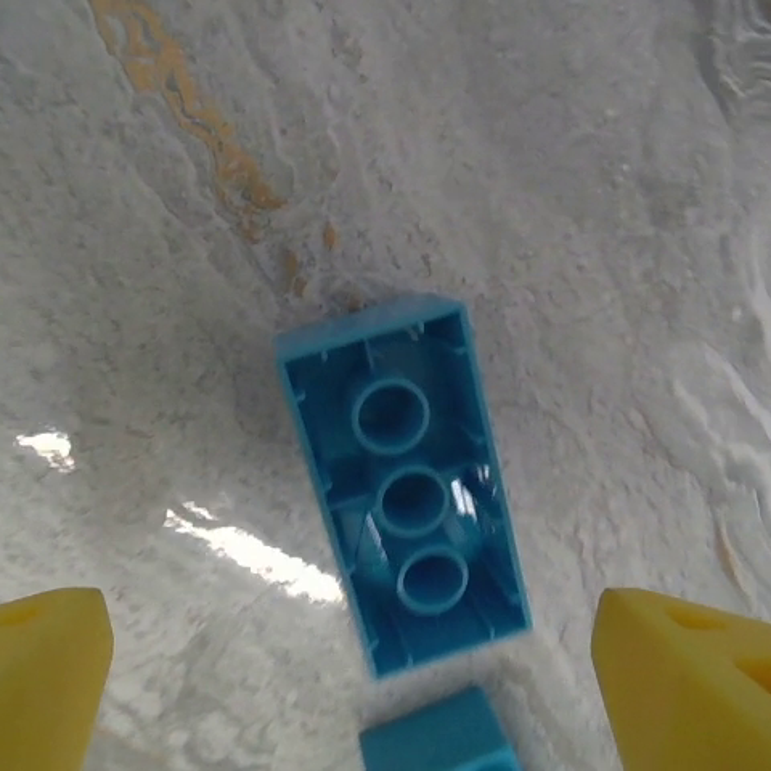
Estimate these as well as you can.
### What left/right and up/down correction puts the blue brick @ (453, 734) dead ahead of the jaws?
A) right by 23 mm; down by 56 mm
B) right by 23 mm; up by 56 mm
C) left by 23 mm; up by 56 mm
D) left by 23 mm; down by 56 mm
A

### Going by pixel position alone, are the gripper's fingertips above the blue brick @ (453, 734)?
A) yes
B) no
A

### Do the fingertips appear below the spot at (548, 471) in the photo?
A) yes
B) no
A

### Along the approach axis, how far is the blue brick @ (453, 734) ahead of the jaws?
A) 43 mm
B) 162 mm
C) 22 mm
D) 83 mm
C

